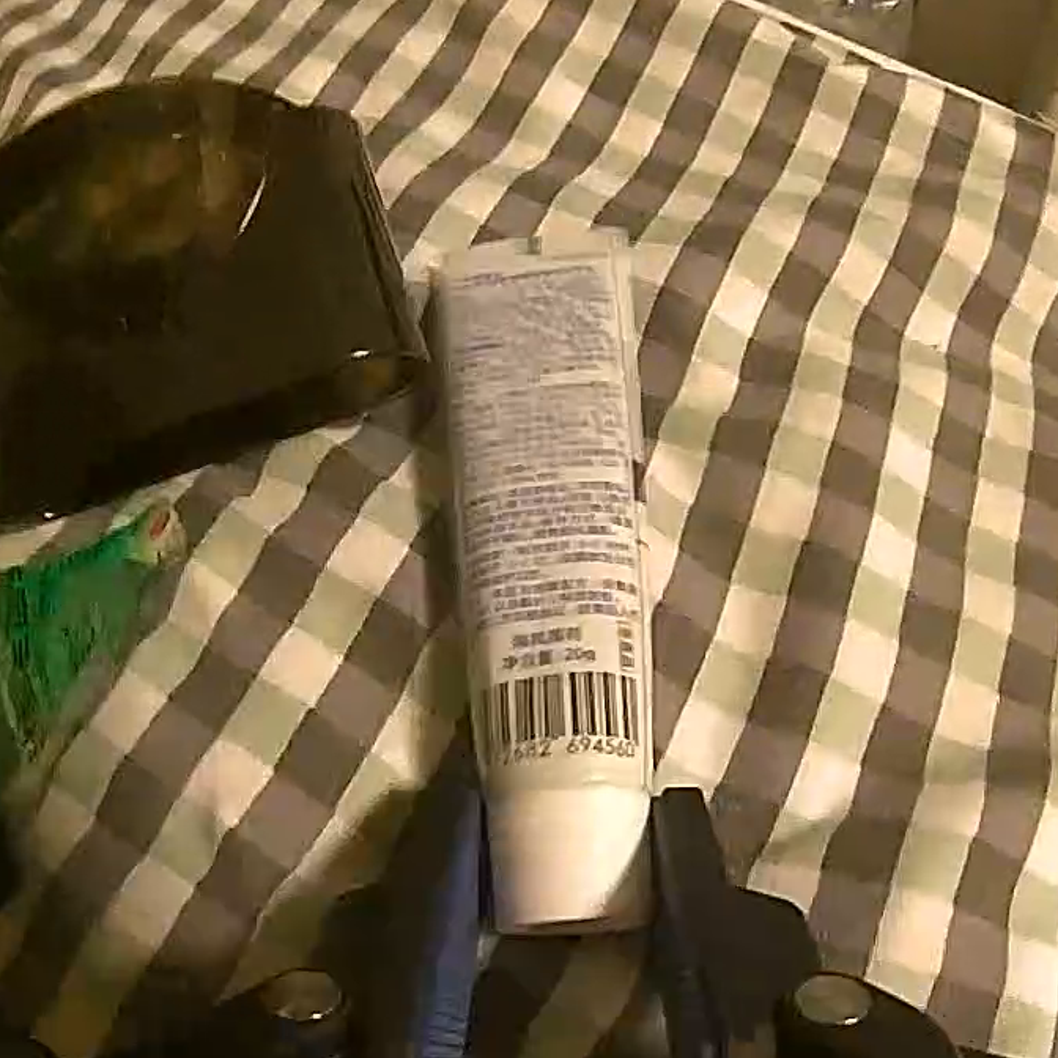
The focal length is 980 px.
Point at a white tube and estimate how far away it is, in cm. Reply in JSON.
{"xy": [551, 452], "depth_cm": 12.7}
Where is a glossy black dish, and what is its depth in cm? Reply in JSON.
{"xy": [158, 295], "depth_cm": 12.1}
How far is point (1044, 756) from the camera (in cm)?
12.8
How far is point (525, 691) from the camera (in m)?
0.11
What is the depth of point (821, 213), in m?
0.18
